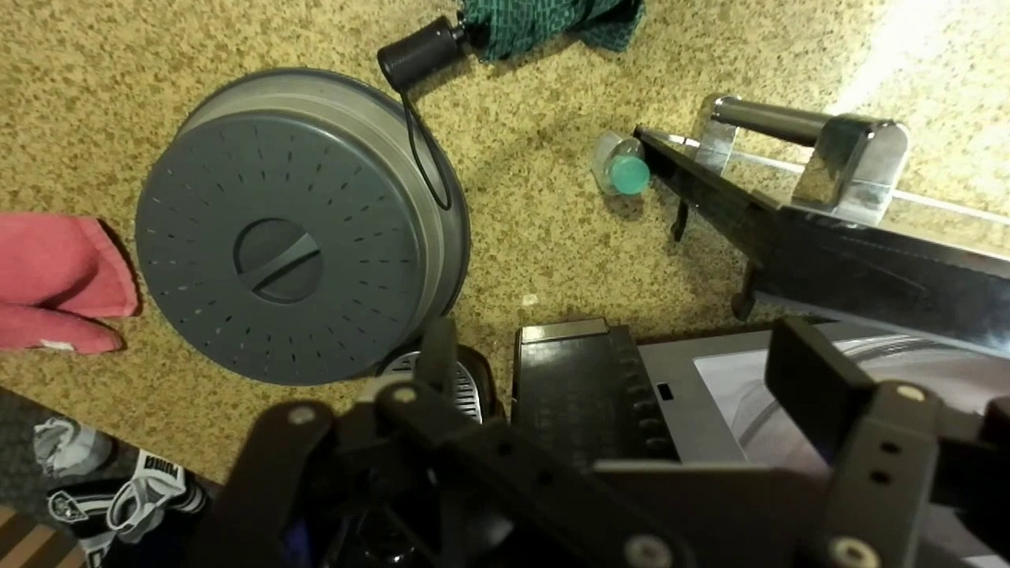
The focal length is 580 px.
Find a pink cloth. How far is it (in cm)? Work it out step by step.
Position in the image: (65, 270)
Edges: (68, 215), (68, 346)
Apparent size = 346 - 215 = 131 px
Real size: about 11.7 cm
Depth = focal length * real size / apparent size = 580 * 11.7 / 131 = 51.8 cm
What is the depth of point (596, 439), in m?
0.343
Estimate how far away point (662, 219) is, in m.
0.488
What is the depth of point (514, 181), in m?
0.481
